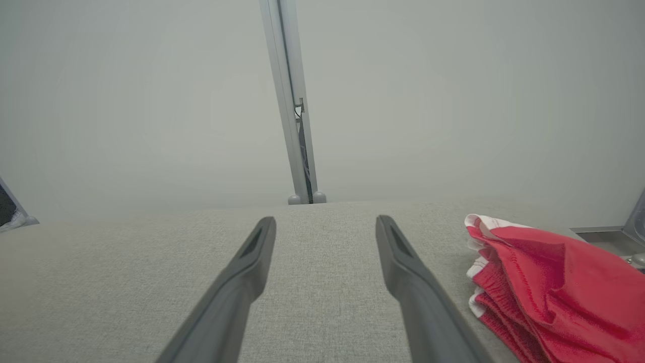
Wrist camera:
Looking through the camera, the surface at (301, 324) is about 22 centimetres away.
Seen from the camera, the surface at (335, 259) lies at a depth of 29 centimetres.
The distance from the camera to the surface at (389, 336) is 20 centimetres.
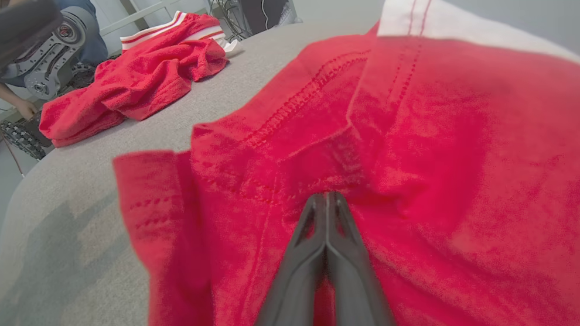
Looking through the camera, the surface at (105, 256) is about 18 centimetres away.
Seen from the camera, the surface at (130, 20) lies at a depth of 238 centimetres.
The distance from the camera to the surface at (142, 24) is 241 centimetres.
